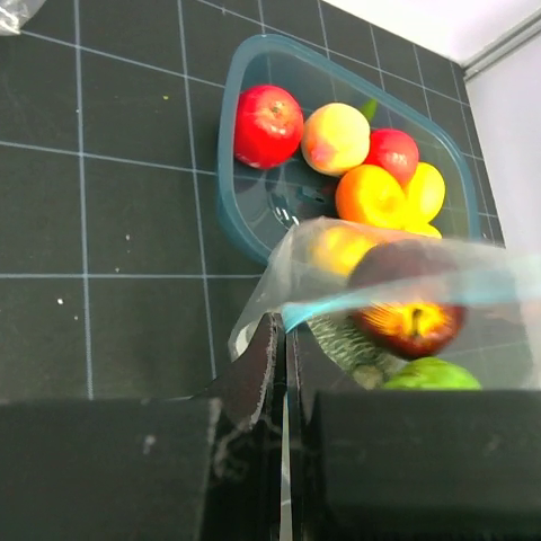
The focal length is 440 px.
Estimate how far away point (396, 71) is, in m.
0.70
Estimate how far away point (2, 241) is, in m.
0.33
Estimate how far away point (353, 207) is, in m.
0.47
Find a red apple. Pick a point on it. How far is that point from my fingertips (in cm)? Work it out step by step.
Where the fingertips would meet: at (285, 327), depth ≈ 14.9 cm
Red apple: at (269, 118), depth ≈ 41.9 cm
Ahead = object depth - fingertip depth = 41.9 - 14.9 = 27.0 cm
Right of the fingertips ≈ -2.1 cm
Down from the fingertips ≈ -16.4 cm
Distance = √(ahead² + right² + down²) = √(27.0² + (-2.1)² + (-16.4)²) = 31.7 cm
